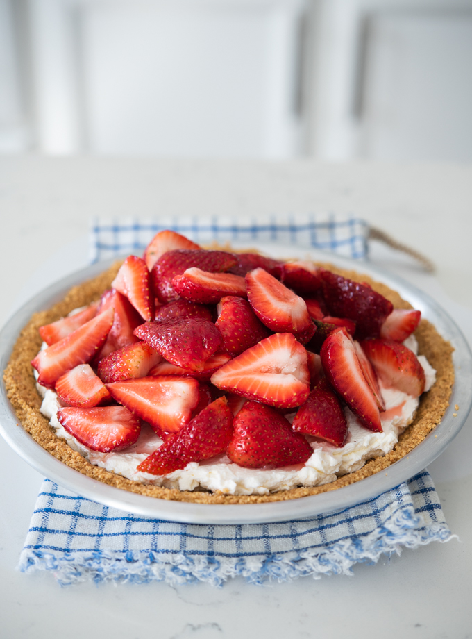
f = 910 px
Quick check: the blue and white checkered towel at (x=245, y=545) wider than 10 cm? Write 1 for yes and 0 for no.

1

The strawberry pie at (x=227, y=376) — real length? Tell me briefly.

Maybe 23 cm.

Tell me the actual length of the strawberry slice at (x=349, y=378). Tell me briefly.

I'd say 5 cm.

